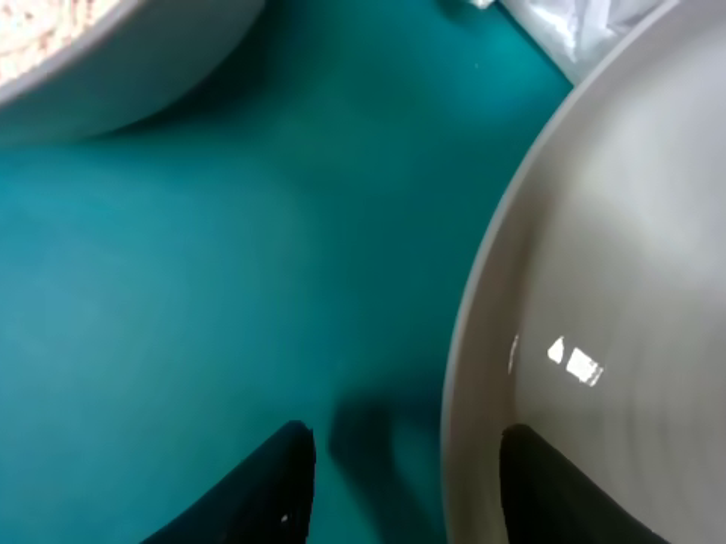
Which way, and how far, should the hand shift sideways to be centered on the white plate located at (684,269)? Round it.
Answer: 6 centimeters right.
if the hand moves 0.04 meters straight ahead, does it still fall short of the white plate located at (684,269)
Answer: no
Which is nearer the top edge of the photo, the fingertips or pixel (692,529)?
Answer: The fingertips.
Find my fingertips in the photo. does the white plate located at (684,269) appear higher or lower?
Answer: Higher.
